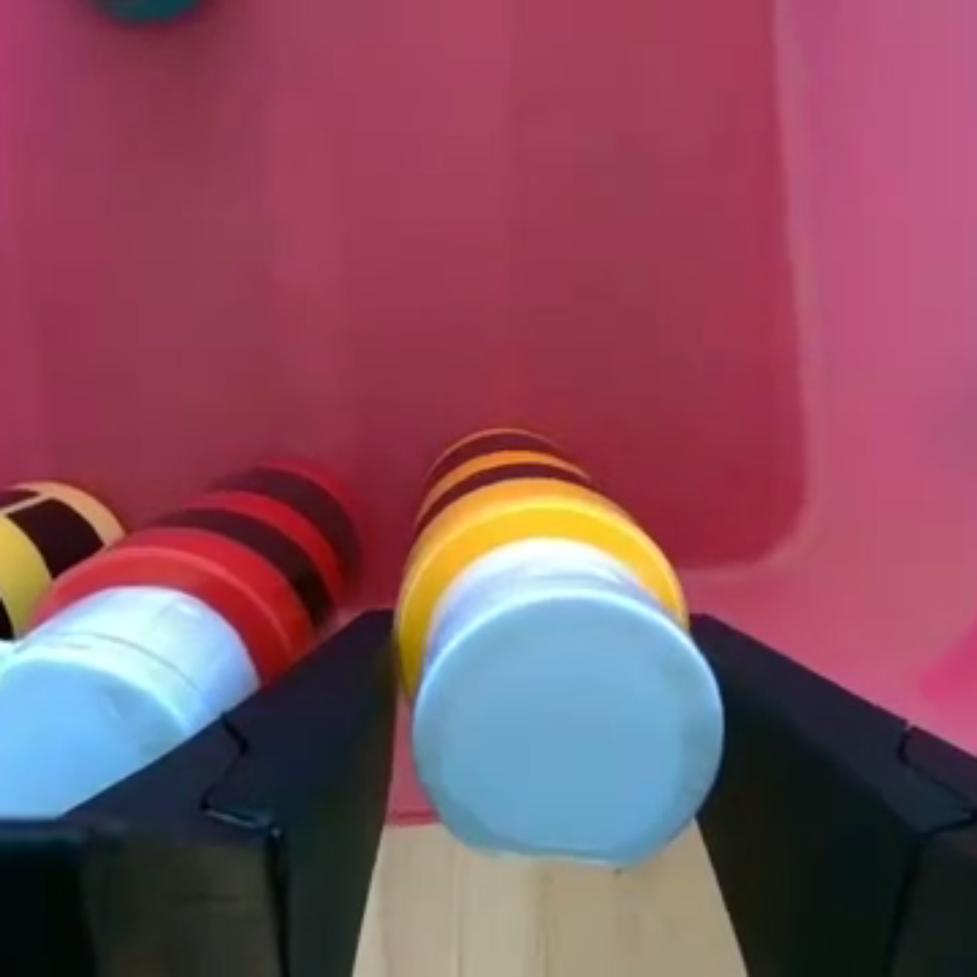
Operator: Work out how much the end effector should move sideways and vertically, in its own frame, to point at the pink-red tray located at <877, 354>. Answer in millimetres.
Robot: right 72 mm; up 24 mm
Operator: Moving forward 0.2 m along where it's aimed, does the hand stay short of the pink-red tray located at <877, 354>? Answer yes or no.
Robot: no
